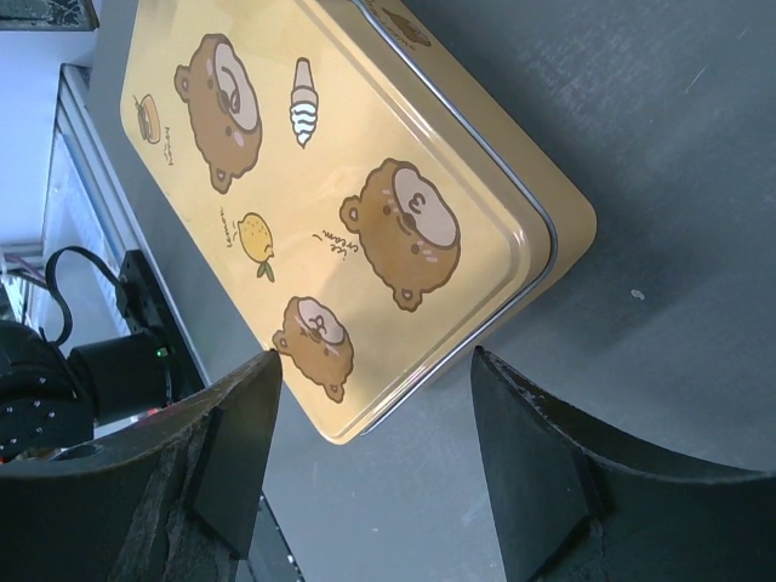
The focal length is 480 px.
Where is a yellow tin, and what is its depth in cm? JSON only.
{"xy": [370, 209], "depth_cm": 13.6}
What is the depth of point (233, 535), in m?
0.101
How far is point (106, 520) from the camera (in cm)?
5.5
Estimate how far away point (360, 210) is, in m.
0.139
